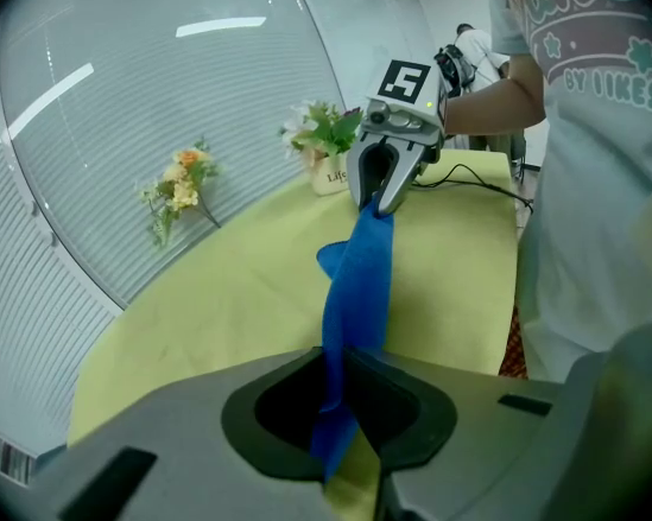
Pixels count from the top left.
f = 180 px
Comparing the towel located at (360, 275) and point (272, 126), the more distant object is point (272, 126).
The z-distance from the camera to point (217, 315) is 0.20 metres.
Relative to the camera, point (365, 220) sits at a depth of 0.20 metres.
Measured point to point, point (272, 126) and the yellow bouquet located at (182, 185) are 0.34 metres apart.
